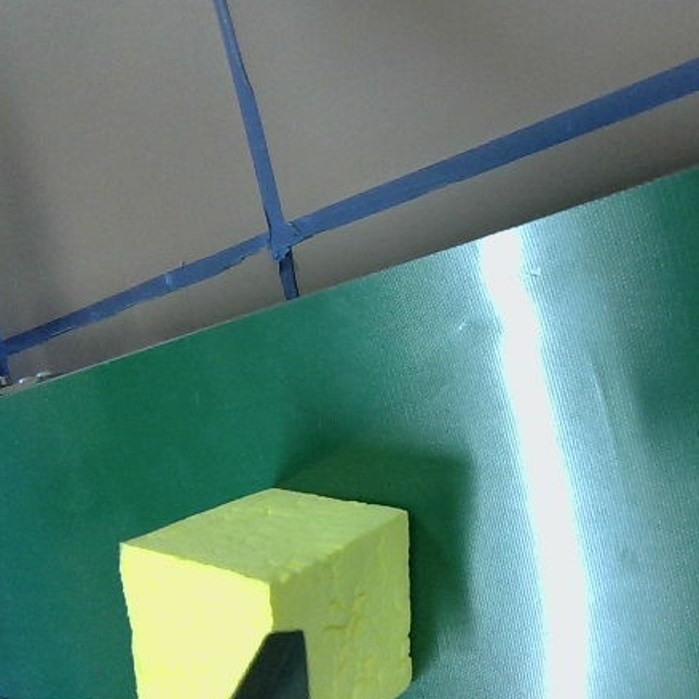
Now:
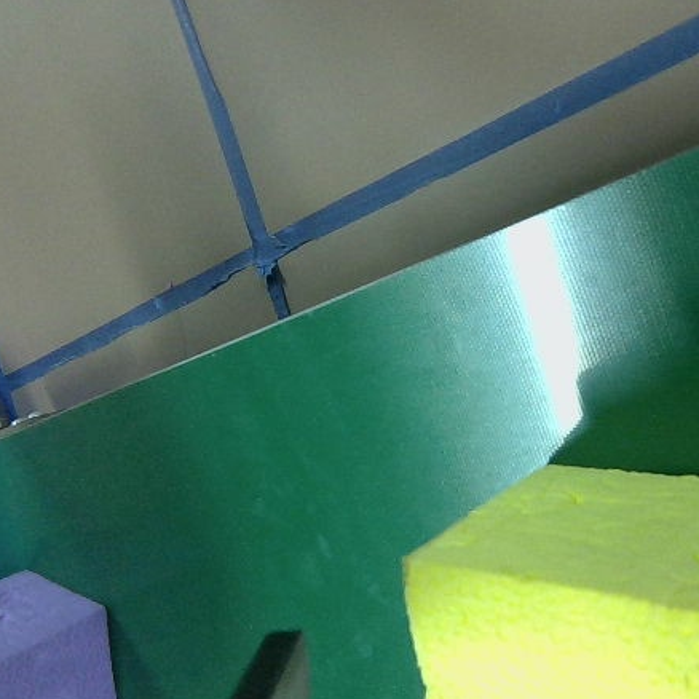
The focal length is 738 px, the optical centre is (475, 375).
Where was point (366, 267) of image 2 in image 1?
[376, 259]
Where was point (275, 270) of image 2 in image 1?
[288, 255]
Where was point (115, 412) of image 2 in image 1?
[132, 373]
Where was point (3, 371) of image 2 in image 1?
[2, 336]
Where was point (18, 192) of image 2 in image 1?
[37, 163]
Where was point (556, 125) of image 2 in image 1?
[566, 142]
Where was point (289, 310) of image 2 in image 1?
[298, 294]
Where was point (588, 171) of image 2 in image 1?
[591, 186]
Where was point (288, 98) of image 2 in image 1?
[316, 96]
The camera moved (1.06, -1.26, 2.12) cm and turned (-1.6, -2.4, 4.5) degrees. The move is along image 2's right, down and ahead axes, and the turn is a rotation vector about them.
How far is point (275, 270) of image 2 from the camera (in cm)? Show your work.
In image 1: (288, 255)
Lens distortion: small
Without the rotation = (288, 255) rotated by (1.6, 2.4, -4.5) degrees = (310, 249)
Shift in x = 310 - 275 = 35 px
Pixels from centre = 310 - 475 = -165 px
Depth = (focal length * move right - pixels from centre * move ahead) / shift = (738 * 1.06 - (-165) * 2.12) / 35 = (782.28 - (-349.8)) / 35 = 1132.08 / 35 = 32.3 cm
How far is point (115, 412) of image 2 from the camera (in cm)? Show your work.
In image 1: (132, 373)
Lens distortion: small
Without the rotation = (132, 373) rotated by (1.6, 2.4, -4.5) degrees = (169, 378)
Shift in x = 169 - 115 = 54 px
Pixels from centre = 169 - 475 = -306 px
Depth = (focal length * move right - pixels from centre * move ahead) / shift = (738 * 1.06 - (-306) * 2.12) / 54 = (782.28 - (-648.72)) / 54 = 1431 / 54 = 26.5 cm
